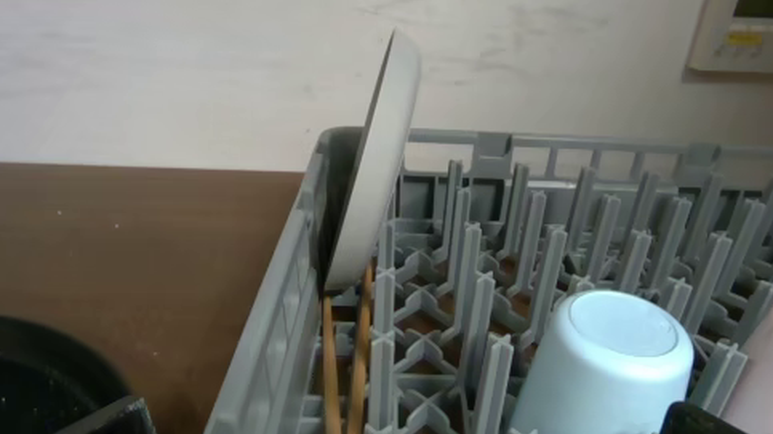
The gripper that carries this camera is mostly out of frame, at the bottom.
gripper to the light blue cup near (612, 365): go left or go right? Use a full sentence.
Relative to my fingers, the light blue cup near (612, 365) is on my right.
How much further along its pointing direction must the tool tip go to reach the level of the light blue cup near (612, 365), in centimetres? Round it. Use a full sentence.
Moving straight along its axis, the tool tip reaches the level of the light blue cup near (612, 365) after 9 cm.
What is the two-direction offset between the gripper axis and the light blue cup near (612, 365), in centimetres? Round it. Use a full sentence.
The sideways and vertical offset from the gripper's axis to the light blue cup near (612, 365) is 8 cm right and 6 cm down.
